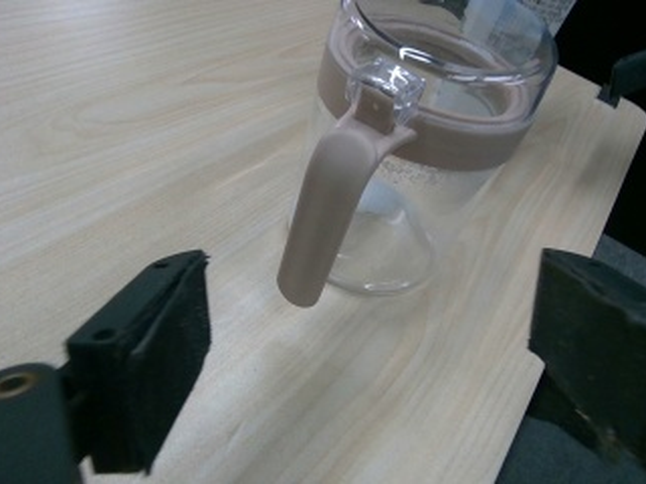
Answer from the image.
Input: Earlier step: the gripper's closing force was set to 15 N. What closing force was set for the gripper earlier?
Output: The closing force was set to 15 N.
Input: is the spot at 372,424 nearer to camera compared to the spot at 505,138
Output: no
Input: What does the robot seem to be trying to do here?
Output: Grasping an object by its handle
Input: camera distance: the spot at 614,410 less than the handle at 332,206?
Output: yes
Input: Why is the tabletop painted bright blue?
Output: The tabletop isn't blue; it has a pale wood-grain surface.
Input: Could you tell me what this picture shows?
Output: A clear container with a beige-brown band and grip stands on a light wood-grain table, with dark gripper fingers on either side of the view.
